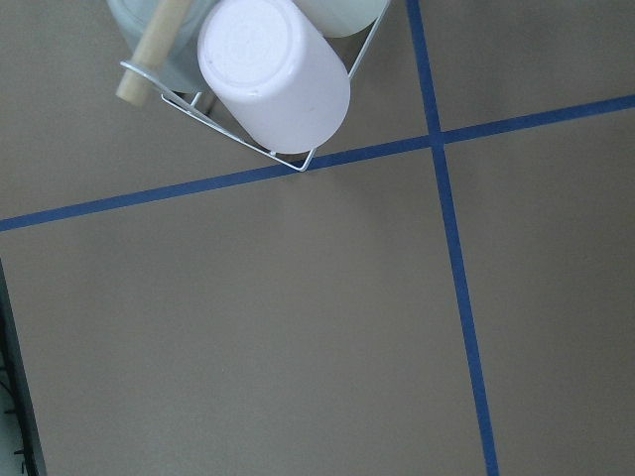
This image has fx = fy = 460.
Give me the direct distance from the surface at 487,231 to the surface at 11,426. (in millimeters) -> Approx. 458 millimetres
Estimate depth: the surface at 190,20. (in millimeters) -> Approx. 234 millimetres
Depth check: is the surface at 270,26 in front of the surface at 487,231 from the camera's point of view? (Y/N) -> Y
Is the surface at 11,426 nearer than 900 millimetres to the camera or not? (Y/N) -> Y
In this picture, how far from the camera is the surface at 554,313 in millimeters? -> Approx. 373 millimetres
